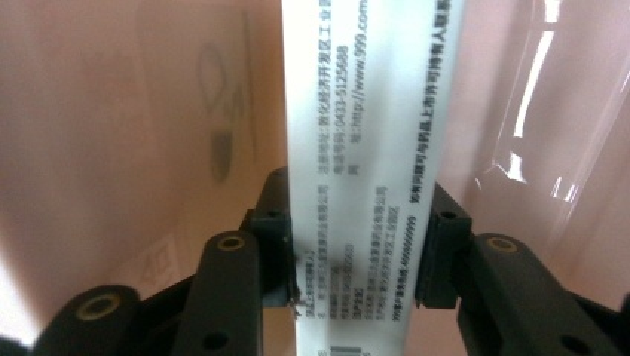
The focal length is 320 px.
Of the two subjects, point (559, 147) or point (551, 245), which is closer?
point (559, 147)

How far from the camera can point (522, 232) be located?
16.7cm

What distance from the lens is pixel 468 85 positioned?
138mm

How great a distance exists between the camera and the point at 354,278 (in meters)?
0.079

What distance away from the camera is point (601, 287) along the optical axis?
0.175 m

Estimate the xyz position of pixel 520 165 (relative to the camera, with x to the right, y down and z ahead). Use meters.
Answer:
(0.097, -0.006, 0.150)

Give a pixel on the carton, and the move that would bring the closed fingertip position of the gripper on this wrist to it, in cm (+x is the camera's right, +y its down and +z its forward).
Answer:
(367, 149), offset (0.2, -1.2, -4.8)

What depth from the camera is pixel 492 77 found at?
0.135 m

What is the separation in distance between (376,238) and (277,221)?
0.077ft

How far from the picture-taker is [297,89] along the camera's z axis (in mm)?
60

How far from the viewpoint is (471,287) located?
0.232 feet

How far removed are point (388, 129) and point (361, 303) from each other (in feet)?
0.150

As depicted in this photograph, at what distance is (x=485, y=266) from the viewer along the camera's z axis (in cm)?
6.6

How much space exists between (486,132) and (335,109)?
0.368 feet

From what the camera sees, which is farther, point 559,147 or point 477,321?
point 559,147

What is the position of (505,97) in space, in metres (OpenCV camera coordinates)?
(0.082, -0.035, 0.138)

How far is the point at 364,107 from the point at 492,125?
10.9cm

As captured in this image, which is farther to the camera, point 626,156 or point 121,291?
point 626,156
